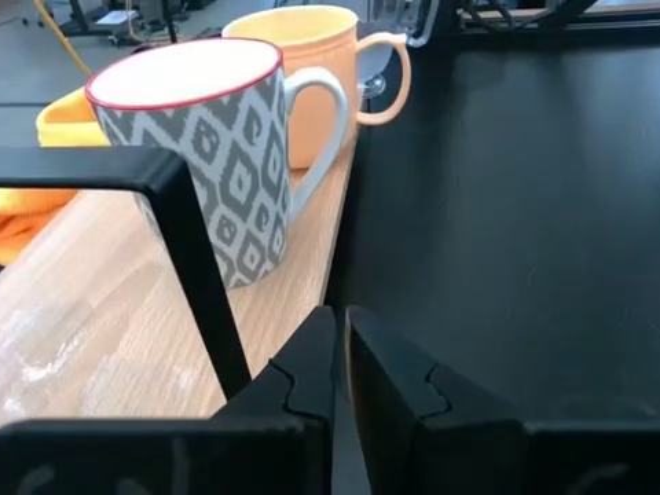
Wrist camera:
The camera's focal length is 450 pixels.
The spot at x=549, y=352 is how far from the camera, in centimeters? 22.7 centimeters
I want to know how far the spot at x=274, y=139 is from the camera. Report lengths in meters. 0.183 meters
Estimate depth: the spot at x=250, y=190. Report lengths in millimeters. 187 millimeters
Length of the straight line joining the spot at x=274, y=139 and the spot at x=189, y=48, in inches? 2.6 inches
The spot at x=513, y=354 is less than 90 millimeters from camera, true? no
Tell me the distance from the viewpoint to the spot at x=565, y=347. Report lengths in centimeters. 22.9 centimeters
